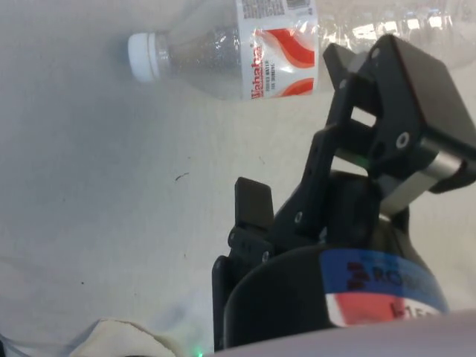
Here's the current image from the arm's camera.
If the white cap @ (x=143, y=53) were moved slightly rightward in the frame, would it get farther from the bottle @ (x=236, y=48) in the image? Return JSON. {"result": "no"}
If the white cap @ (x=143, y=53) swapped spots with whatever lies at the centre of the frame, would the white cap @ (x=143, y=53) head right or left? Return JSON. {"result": "right"}
